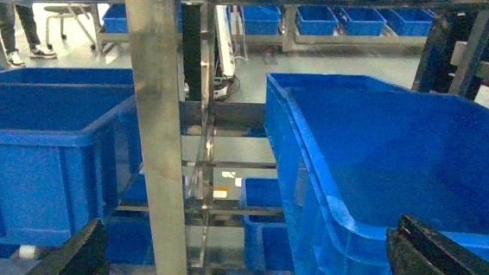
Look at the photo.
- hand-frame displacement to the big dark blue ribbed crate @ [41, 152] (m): left 0.234 / down 0.164 / forward 0.299
